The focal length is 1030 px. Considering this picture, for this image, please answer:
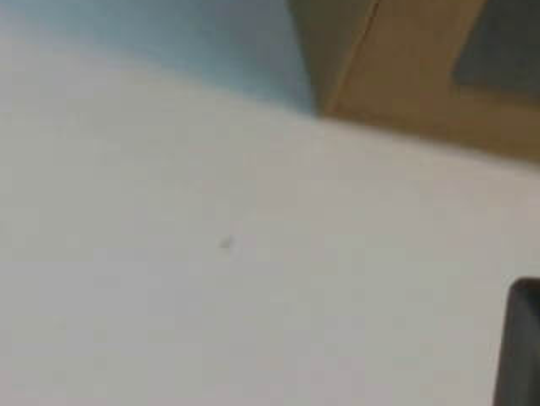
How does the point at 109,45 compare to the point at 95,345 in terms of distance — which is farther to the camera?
the point at 109,45

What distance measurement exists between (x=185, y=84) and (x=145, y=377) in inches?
5.86

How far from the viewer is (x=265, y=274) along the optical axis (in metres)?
0.315

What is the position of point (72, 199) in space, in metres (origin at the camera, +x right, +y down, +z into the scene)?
(-0.061, -0.001, 0.317)

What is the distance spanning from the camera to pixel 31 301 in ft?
0.918

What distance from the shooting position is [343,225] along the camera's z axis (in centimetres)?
34.6

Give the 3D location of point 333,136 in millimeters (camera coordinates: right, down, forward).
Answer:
(24, -25, 386)

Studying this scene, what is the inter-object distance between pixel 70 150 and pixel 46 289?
0.067 meters

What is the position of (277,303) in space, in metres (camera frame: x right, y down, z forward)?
(0.002, 0.029, 0.307)

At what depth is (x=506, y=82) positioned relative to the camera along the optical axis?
15.63 inches

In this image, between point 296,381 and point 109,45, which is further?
point 109,45

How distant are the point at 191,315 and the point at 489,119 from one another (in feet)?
0.549

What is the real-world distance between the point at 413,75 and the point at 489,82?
2.9cm

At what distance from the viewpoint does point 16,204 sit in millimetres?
308

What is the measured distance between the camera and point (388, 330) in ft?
1.023

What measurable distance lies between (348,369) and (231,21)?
19.4 cm

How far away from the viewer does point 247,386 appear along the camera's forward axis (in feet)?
0.912

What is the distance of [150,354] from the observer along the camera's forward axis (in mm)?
277

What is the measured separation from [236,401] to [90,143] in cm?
11.2

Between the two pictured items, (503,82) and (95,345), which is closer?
(95,345)

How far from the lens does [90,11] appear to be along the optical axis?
41.4cm
